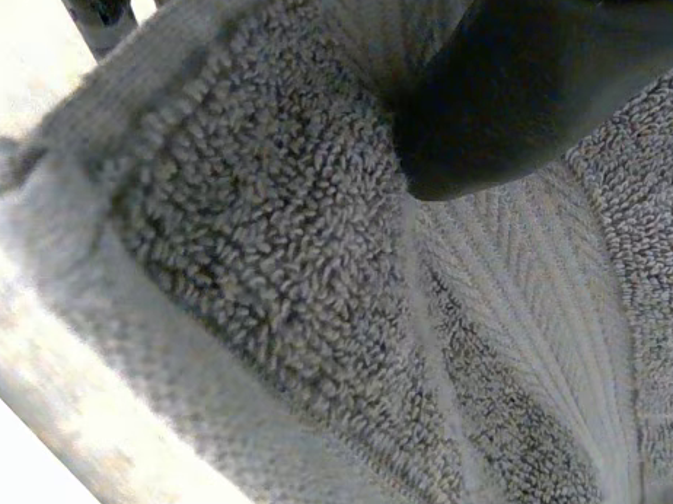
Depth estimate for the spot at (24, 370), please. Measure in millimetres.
630 mm
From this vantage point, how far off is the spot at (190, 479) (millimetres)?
679 mm
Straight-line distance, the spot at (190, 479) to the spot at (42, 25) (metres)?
0.522 m
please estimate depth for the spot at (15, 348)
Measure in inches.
24.6 in
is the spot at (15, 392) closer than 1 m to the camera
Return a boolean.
True
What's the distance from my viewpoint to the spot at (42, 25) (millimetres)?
595 mm
